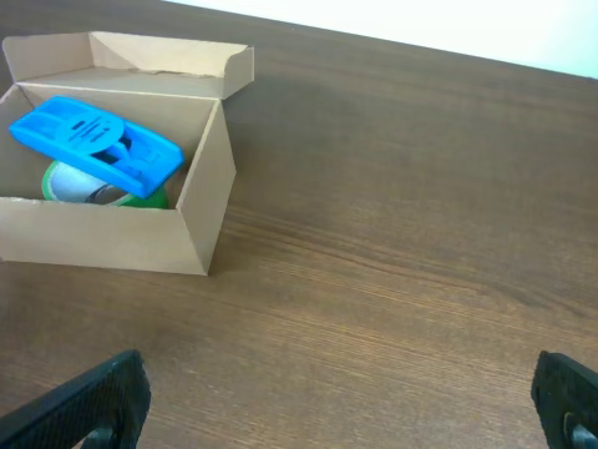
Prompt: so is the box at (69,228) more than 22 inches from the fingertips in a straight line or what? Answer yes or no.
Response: no

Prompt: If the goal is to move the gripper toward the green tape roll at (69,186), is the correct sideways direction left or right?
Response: left

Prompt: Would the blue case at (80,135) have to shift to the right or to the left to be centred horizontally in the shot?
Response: right

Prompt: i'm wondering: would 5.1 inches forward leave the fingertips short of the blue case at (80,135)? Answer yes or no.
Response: yes

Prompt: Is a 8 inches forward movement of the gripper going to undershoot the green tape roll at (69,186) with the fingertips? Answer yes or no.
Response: yes

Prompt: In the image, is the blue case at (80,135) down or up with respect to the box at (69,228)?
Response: up

